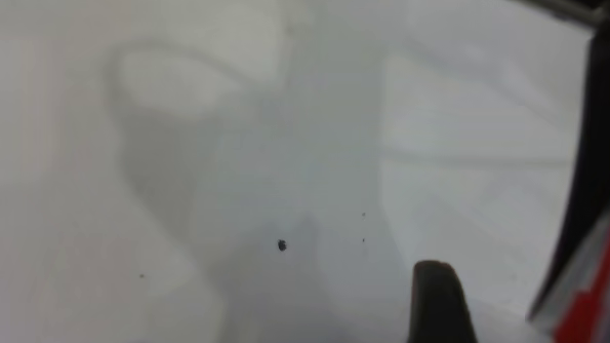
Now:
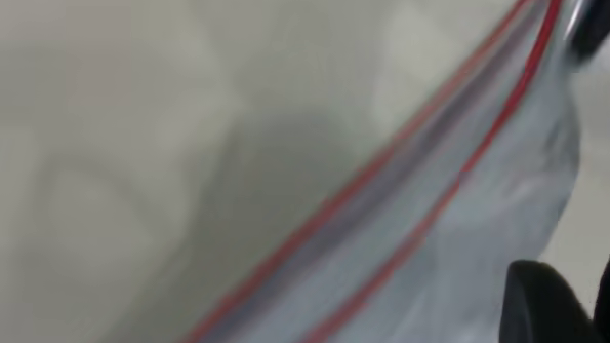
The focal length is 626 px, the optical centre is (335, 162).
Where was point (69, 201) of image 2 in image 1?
out of view
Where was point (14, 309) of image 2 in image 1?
out of view
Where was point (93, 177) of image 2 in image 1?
out of view
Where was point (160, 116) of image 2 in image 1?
[37, 124]
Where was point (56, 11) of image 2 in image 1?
out of view
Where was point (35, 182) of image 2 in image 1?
out of view
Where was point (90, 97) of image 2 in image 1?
out of view
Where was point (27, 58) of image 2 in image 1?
out of view
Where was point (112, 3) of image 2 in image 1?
out of view
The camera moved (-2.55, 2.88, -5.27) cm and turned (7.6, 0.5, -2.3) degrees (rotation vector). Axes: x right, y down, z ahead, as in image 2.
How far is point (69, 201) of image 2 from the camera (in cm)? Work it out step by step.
Match in image 1: out of view, so can't triangulate
Depth by eye ≈ 21.6 cm
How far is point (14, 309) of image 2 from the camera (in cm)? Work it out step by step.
Match in image 1: out of view, so can't triangulate
Depth by eye ≈ 19.3 cm
